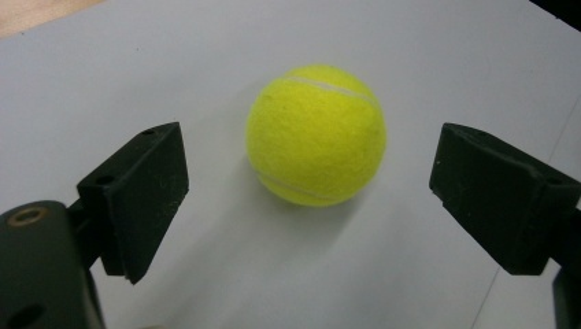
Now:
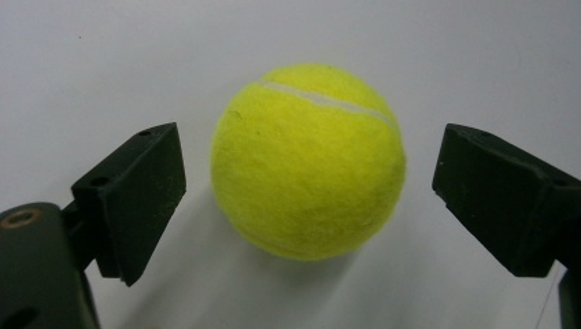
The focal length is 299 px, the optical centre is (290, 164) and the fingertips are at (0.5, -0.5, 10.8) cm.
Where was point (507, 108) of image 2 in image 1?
[481, 107]
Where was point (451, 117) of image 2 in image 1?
[433, 113]
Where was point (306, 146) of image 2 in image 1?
[316, 115]
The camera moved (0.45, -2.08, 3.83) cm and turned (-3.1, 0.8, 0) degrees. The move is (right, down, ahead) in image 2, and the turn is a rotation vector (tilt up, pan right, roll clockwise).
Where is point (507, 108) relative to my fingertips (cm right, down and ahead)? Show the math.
Match in image 1: (481, 107)
Lens distortion: small
Corrected for the turn = (481, 107) rotated by (3.1, -0.8, 0) degrees = (477, 91)
Parallax in x = 477 - 507 = -30 px
Pixels from centre = 477 - 290 = 187 px
Depth = (focal length · move right - pixels from centre · move ahead) / parallax = (299 · 0.45 - 187 · 3.83) / (-30) = (134.55 - 716.21) / (-30) = -581.66 / (-30) = 19.4 cm
Right of the camera ≈ 14.3 cm
Down from the camera ≈ -3.7 cm
From the fingertips = (right, down, depth) - fingertips = (14.3, -3.7, 19.4) - (0.5, -0.5, 10.8) = (13.8, -3.2, 8.6) cm
Between the fingers? no
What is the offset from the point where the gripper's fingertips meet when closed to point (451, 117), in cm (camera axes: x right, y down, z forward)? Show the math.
Match in image 1: (433, 113)
Lens distortion: small
Corrected for the turn = (433, 113) rotated by (3.1, -0.8, 0) degrees = (429, 97)
Parallax in x = 429 - 451 = -22 px
Pixels from centre = 429 - 290 = 139 px
Depth = (focal length · move right - pixels from centre · move ahead) / parallax = (299 · 0.45 - 139 · 3.83) / (-22) = (134.55 - 532.37) / (-22) = -397.82 / (-22) = 18.1 cm
Right of the camera = (x - centre x) · depth / focal length = (451 - 290) · 18.1 / 299 = 9.7 cm
Down from the camera = (y - centre y) · depth / focal length = (117 - 164) · 18.1 / 299 = -2.8 cm
From the fingertips = (right, down, depth) - fingertips = (9.7, -2.8, 18.1) - (0.5, -0.5, 10.8) = (9.2, -2.3, 7.3) cm
Between the fingers? no
